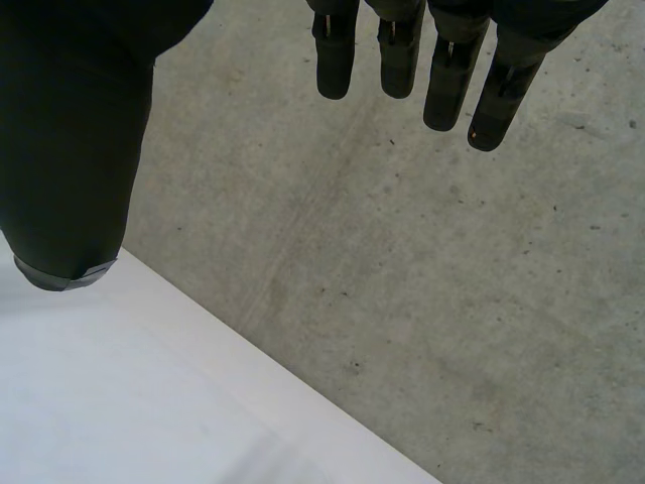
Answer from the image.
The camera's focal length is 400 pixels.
Query: Compute the depth of the spot at pixel column 567, row 437 in camera coordinates. Give it in inches.
Result: 22.1 in
Query: Straight-line distance, the spot at pixel column 599, row 246 to the spot at pixel column 316, row 189? Give it in inches.
Result: 17.1 in
Query: Where along the depth axis is the spot at pixel column 425, row 462, counting from the camera? Give it in inches.
Result: 24.3 in
Query: Depth reading at the spot at pixel column 316, row 189? Give it in inches.
Result: 27.2 in
